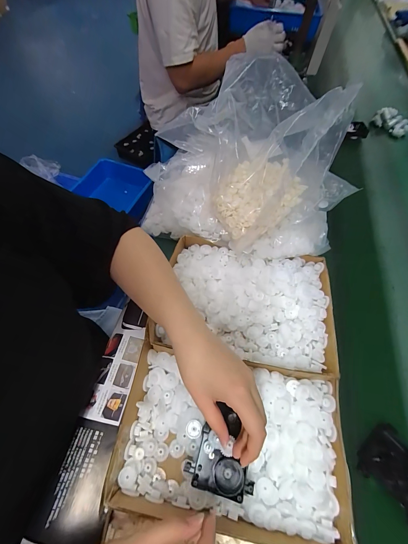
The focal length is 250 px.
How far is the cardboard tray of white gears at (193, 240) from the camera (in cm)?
42.5
